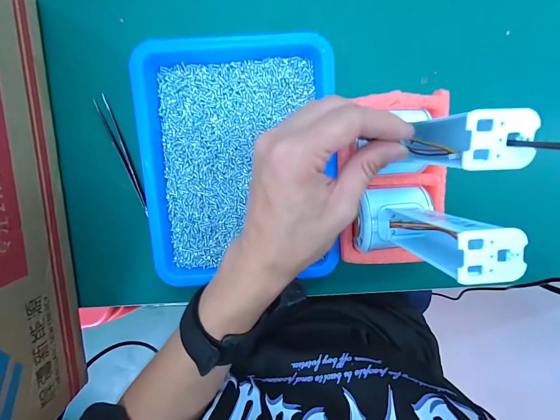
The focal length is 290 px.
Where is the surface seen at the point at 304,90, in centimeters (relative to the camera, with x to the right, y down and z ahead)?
(2.3, -11.0, 26.7)

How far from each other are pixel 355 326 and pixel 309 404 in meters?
0.113

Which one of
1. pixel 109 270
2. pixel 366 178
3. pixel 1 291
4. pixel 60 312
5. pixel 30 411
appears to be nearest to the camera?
pixel 366 178

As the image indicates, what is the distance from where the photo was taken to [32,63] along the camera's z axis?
9.80 inches

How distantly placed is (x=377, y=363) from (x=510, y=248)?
180 millimetres

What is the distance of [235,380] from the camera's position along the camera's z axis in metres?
0.269

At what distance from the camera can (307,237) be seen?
0.157m

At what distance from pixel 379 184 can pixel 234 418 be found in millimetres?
225

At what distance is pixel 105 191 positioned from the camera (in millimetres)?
326

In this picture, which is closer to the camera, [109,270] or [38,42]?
[38,42]

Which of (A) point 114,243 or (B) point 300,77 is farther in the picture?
(A) point 114,243

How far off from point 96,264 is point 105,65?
8.12 inches

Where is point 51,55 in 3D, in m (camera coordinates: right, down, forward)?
(-0.210, -0.143, 0.268)

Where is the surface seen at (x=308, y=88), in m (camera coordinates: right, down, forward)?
(0.026, -0.111, 0.266)

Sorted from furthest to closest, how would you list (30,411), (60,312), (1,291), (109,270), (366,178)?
(109,270) > (60,312) > (30,411) > (1,291) > (366,178)

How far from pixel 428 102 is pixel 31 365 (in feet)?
1.278

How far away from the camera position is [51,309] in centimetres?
26.3

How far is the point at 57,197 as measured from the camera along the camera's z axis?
0.899 feet

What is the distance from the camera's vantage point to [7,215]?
22.0cm

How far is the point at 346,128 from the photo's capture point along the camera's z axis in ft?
0.460

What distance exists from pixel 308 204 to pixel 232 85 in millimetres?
175

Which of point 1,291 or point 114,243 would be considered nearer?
point 1,291

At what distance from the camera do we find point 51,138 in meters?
0.268
